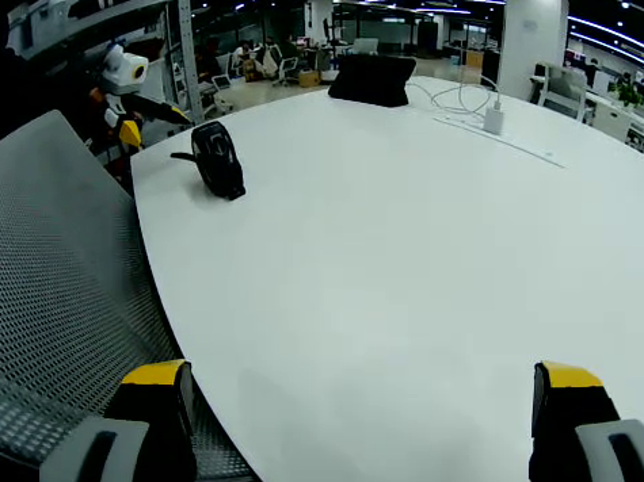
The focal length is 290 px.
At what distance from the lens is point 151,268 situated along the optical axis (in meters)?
0.265

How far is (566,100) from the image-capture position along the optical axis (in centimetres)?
181.9

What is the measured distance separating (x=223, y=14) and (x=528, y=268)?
6910 mm

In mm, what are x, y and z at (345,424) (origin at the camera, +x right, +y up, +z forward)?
(11, -109, 146)

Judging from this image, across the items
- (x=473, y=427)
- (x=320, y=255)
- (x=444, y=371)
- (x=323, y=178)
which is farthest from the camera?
(x=323, y=178)

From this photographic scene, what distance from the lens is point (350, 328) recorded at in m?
0.199

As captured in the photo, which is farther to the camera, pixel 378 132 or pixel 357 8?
pixel 357 8

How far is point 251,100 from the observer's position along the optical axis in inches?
151.19

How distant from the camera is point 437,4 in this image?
4406 mm

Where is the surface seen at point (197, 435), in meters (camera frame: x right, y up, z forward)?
(-0.081, -0.120, 0.137)

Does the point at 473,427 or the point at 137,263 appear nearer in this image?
the point at 473,427

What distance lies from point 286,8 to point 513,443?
7.041 metres

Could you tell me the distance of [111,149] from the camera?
2.948 feet

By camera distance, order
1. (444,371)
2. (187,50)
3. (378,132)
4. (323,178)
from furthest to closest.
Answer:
(187,50), (378,132), (323,178), (444,371)

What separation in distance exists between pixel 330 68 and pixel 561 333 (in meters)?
5.549

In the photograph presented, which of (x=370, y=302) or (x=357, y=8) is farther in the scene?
(x=357, y=8)

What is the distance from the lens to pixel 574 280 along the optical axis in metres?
0.195

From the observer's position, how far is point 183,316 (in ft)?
0.713

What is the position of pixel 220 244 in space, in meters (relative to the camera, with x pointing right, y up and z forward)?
(-0.105, -0.004, 0.285)

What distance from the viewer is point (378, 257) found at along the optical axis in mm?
250

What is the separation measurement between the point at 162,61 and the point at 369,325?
4.811ft

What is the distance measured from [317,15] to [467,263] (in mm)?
6729

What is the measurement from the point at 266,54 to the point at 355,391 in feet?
19.574
